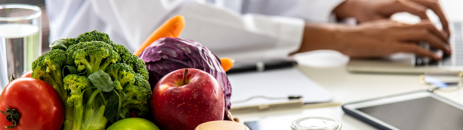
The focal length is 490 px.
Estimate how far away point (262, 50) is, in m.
0.958
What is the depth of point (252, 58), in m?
0.952
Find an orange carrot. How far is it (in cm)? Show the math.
Location: (164, 32)
Opposite edges: (133, 53), (184, 18)
Apparent size = √((184 - 133)² + (53 - 18)²) = 62 px
Actual size ≈ 7.1 cm
Distance from the camera = focal length × actual size / apparent size = 490 × 7.1 / 62 = 56.1 cm
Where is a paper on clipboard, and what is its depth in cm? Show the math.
Location: (275, 88)
Opposite edges: (232, 88), (333, 96)
Apparent size = √((333 - 232)² + (96 - 88)²) = 101 px
Actual size ≈ 15.6 cm
Distance from the camera = focal length × actual size / apparent size = 490 × 15.6 / 101 = 75.7 cm
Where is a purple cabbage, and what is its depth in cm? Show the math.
Location: (184, 59)
Opposite edges: (145, 49), (227, 77)
Apparent size = √((227 - 145)² + (77 - 49)²) = 87 px
Actual size ≈ 9.3 cm
Distance from the camera = focal length × actual size / apparent size = 490 × 9.3 / 87 = 52.4 cm
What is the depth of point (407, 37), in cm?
95.6
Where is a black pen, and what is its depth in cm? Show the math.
Location: (263, 67)
Opposite edges: (226, 72), (297, 62)
Apparent size = √((297 - 226)² + (72 - 62)²) = 72 px
Actual size ≈ 12.6 cm
Distance from the camera = focal length × actual size / apparent size = 490 × 12.6 / 72 = 85.8 cm
